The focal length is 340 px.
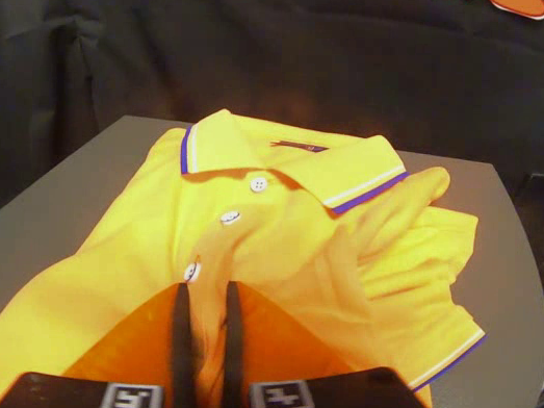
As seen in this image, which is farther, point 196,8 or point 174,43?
point 174,43

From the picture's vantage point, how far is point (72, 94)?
2.049 ft

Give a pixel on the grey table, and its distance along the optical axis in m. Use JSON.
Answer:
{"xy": [1, 229], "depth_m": 0.235}

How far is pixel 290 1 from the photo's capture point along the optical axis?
1.766ft

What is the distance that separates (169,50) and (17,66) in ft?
1.16

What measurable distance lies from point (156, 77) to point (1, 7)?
1.406ft

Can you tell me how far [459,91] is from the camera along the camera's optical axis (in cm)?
58.7

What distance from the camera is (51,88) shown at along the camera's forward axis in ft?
1.80

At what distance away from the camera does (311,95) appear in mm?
679

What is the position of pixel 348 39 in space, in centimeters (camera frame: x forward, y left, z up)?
(57.1, -16.7, 35.7)

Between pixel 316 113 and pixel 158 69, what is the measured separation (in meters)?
0.40

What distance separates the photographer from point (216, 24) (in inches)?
23.74

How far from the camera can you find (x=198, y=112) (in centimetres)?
77.6

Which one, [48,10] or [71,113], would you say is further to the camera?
[71,113]

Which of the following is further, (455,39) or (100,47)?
(100,47)

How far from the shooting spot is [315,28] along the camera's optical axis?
570 mm

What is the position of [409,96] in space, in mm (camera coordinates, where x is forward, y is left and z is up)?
(625, -297, 239)

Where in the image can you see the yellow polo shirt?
(115,261)

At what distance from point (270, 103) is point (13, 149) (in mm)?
576
